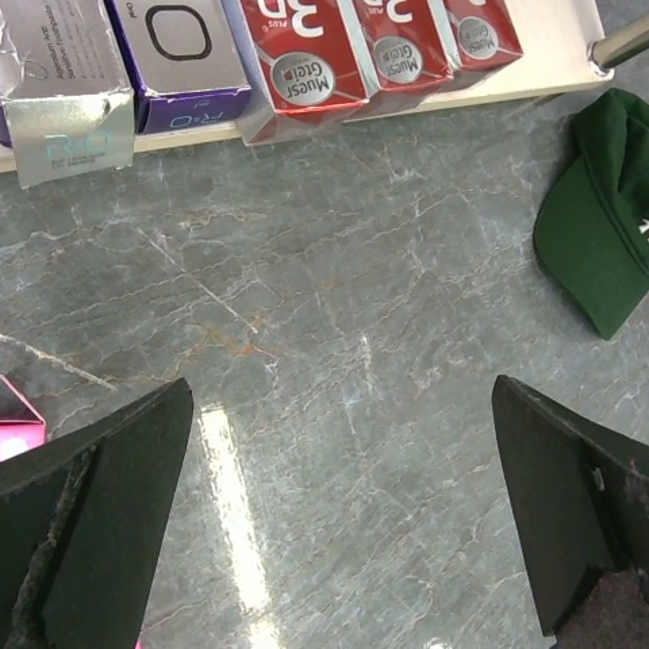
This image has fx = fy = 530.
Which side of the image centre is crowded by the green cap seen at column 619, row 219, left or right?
Right

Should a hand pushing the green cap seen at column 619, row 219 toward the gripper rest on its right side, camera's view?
Yes

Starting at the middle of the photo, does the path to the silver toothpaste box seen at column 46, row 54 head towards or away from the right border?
Away from

